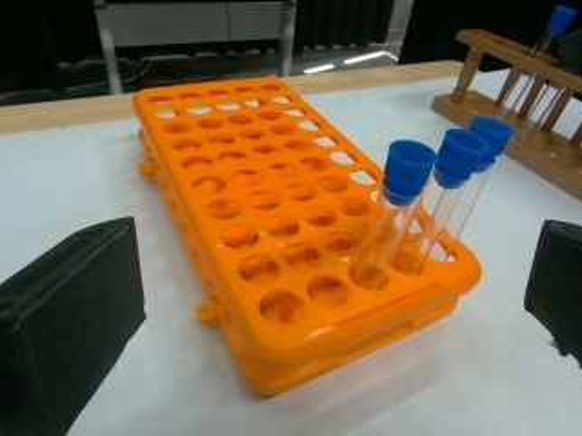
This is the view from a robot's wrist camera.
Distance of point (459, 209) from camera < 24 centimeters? Yep.
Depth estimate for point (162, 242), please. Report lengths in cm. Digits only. 25.2
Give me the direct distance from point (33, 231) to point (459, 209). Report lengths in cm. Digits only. 24.8
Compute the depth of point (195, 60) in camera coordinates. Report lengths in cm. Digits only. 208.4
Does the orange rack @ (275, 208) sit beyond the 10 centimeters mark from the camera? Yep.
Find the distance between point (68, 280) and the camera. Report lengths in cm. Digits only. 6.3
